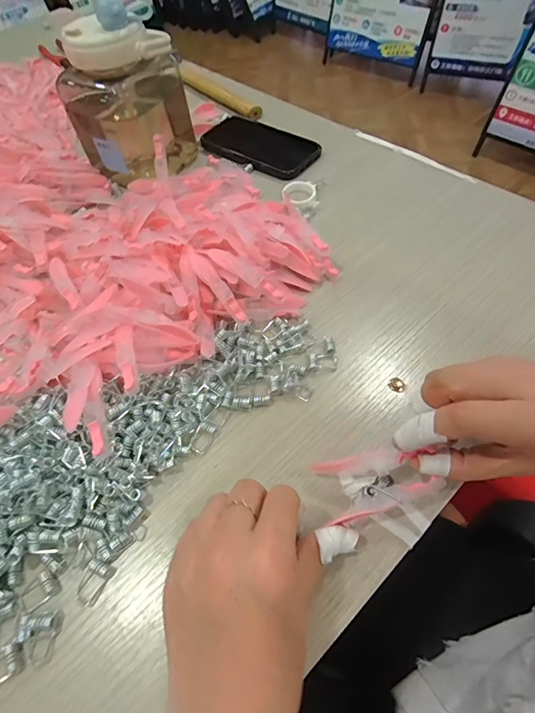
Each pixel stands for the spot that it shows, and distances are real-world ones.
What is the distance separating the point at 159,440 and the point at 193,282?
13.9cm

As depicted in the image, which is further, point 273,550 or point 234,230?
point 234,230

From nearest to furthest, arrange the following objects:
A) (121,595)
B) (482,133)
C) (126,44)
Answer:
(121,595) < (126,44) < (482,133)

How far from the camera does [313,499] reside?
257 millimetres

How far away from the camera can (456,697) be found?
29.0 cm

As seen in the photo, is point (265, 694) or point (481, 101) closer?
point (265, 694)

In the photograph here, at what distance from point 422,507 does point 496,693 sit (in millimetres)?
138

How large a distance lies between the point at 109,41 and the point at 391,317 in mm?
379

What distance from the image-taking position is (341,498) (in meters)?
0.256

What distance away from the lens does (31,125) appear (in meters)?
0.501

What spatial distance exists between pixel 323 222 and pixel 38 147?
0.374 metres

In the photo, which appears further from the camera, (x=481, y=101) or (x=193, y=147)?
(x=481, y=101)

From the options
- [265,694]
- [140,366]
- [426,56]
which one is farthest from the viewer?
[426,56]

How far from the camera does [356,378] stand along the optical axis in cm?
30.4

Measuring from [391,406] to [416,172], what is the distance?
1.011 ft

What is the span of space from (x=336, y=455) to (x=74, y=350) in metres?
0.214

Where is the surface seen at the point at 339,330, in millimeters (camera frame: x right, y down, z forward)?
(61, -22, 330)

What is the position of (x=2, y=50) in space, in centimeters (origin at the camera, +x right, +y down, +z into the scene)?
(-57.2, -66.1, 84.4)

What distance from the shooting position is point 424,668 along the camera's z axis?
0.310 meters

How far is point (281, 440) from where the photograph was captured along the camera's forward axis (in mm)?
281

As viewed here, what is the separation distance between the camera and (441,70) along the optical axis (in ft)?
6.749

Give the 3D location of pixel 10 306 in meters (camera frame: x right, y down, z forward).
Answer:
(-0.237, -0.046, 0.361)

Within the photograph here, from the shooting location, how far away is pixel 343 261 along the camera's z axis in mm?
371
